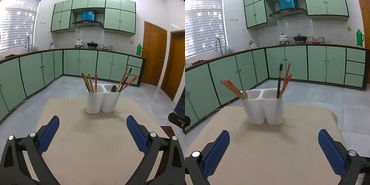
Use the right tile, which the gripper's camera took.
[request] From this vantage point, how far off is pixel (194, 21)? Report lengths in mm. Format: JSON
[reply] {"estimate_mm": 1219}
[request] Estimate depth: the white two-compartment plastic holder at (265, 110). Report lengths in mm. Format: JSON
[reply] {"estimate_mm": 378}
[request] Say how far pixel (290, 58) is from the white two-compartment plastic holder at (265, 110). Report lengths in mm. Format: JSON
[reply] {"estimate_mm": 1908}
